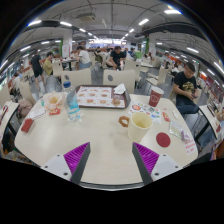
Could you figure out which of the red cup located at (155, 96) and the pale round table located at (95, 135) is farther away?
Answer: red cup
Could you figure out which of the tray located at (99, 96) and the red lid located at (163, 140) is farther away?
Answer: tray
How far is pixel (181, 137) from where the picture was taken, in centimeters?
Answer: 37.1
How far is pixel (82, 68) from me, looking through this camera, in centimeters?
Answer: 246.1
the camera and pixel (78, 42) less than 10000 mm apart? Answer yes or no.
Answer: Yes.
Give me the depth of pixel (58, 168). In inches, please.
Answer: 2.4
